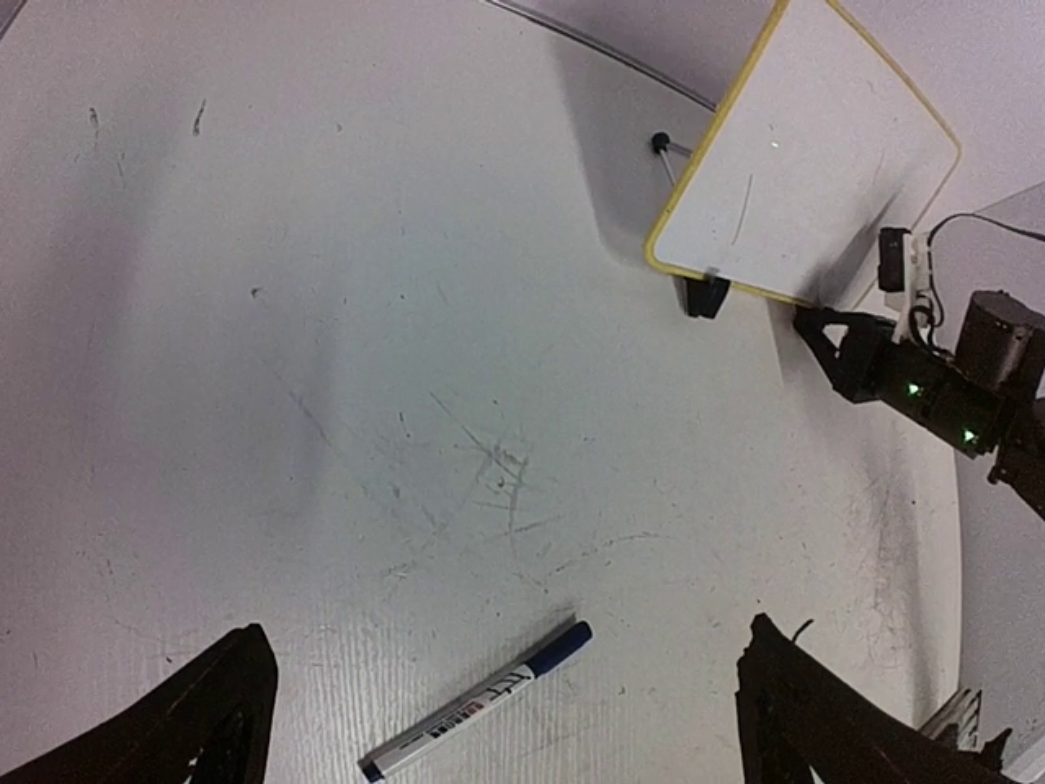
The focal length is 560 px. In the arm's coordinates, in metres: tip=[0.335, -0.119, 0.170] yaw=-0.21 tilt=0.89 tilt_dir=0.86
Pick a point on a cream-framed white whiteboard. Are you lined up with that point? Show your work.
Cream-framed white whiteboard: at (825, 147)
Going straight down, the gripper lands at: (324, 591)
Offset right in the image ≈ 0.267 m
Offset up in the image ≈ 0.270 m
Image right, in the arm's axes = (cos(yaw), sin(yaw)) = (cos(-0.21), sin(-0.21)) = (0.978, -0.208)
Image up, in the arm's axes = (-sin(yaw), cos(yaw)) = (0.208, 0.978)
Move = offset right × image right + offset up × image up = 0.267 × (0.978, -0.208) + 0.270 × (0.208, 0.978) = (0.317, 0.209) m
Target = tip + move = (0.335, -0.119) + (0.317, 0.209) = (0.652, 0.090) m
Distance to move = √(0.317² + 0.209²) = 0.380 m
Lined up (within 0.02 m)? 0.380 ≥ 0.02, so no
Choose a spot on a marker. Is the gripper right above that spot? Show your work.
Marker: at (516, 677)
Going straight down, the gripper lands at: (324, 591)
Offset right in the image ≈ 0.100 m
Offset up in the image ≈ -0.047 m
Image right, in the arm's axes = (cos(yaw), sin(yaw)) = (cos(-0.21), sin(-0.21)) = (0.978, -0.208)
Image up, in the arm's axes = (-sin(yaw), cos(yaw)) = (0.208, 0.978)
Move = offset right × image right + offset up × image up = 0.100 × (0.978, -0.208) + (-0.047) × (0.208, 0.978) = (0.088, -0.067) m
Target = tip + move = (0.335, -0.119) + (0.088, -0.067) = (0.423, -0.186) m
Distance to move = √(0.088² + (-0.067)²) = 0.111 m
Lined up (within 0.02 m)? 0.111 ≥ 0.02, so no
